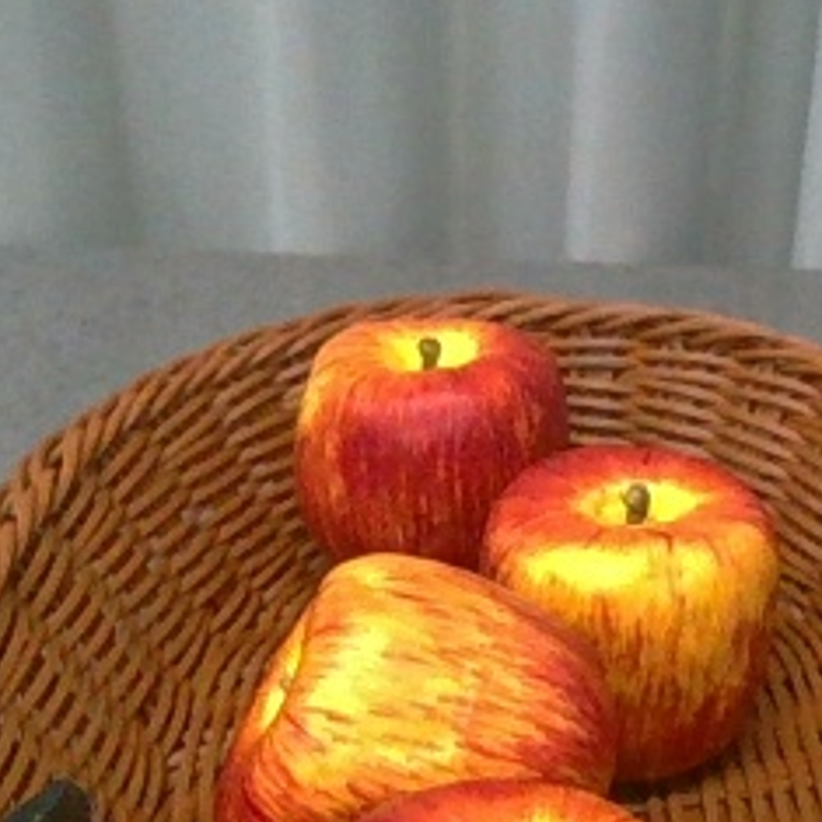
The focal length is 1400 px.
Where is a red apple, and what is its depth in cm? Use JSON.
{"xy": [421, 414], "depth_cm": 32.6}
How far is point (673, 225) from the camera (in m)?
0.654
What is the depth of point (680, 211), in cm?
65.1
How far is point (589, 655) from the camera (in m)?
0.263
